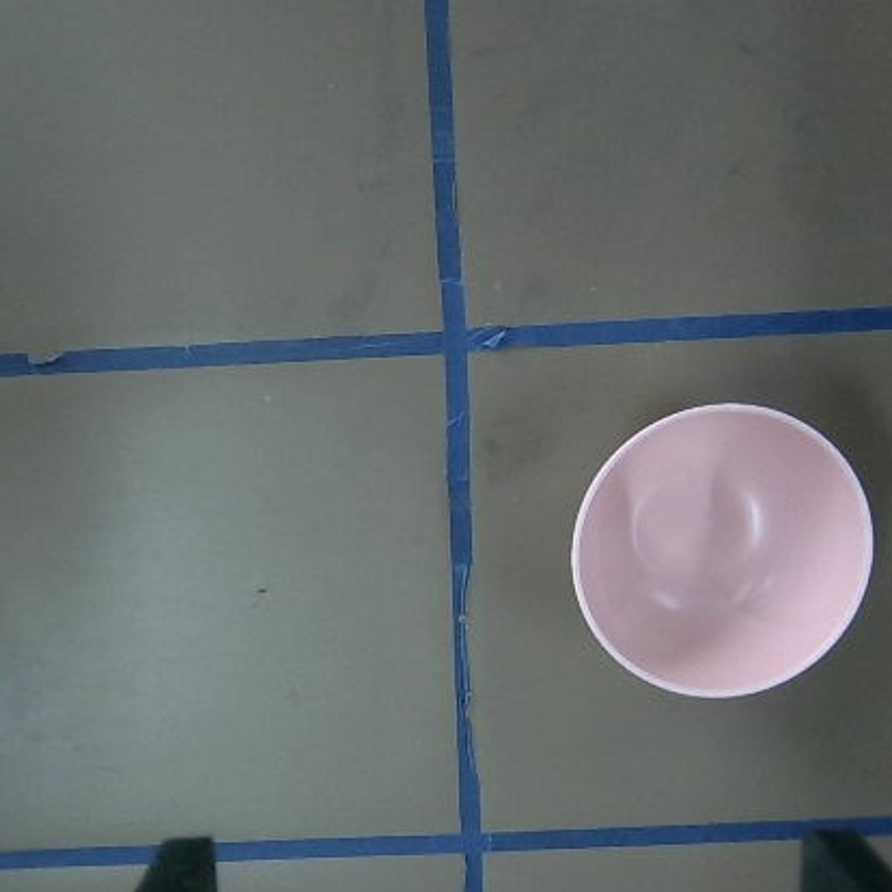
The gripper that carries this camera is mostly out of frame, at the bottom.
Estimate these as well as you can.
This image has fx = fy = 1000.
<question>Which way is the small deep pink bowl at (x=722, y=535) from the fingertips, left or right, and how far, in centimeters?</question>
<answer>I'd say 11.7 cm to the right.</answer>
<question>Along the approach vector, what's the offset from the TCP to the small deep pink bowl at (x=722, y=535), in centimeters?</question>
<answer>Close to 29.1 cm.</answer>
